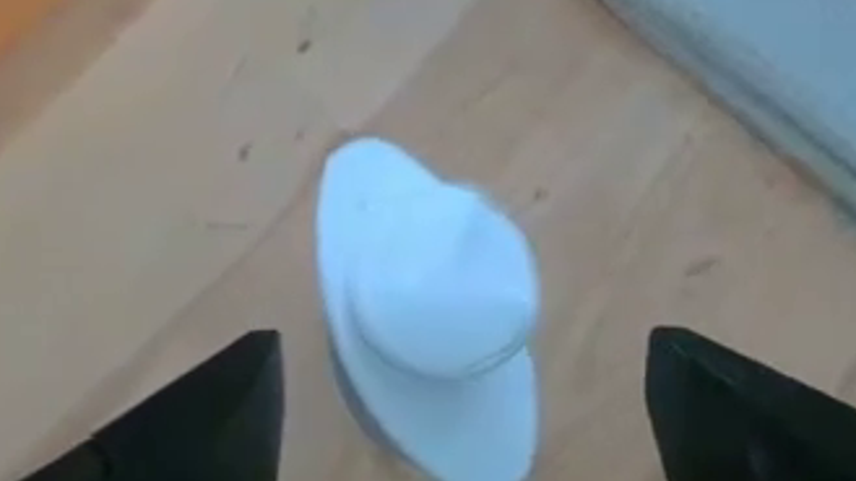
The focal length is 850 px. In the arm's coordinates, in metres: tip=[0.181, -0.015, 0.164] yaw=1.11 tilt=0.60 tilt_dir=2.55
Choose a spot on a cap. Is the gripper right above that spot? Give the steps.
Cap: pixel (430, 292)
Going straight down, the gripper lands at: (453, 358)
Offset right in the picture: about -0.003 m
Offset up in the picture: about 0.009 m
Picture right, in the arm's axes = (cos(yaw), sin(yaw)) = (cos(1.11), sin(1.11)) = (0.445, 0.896)
Picture up, in the arm's axes = (-sin(yaw), cos(yaw)) = (-0.896, 0.445)
Move = offset right * picture right + offset up * picture up = -0.003 * (0.445, 0.896) + 0.009 * (-0.896, 0.445) = (-0.009, 0.001) m
Target = tip + move = (0.181, -0.015) + (-0.009, 0.001) = (0.172, -0.014) m
Length of the move = sqrt((-0.009)^2 + 0.001^2) = 0.009 m
Lined up (within 0.02 m)? 0.009 < 0.02, so yes
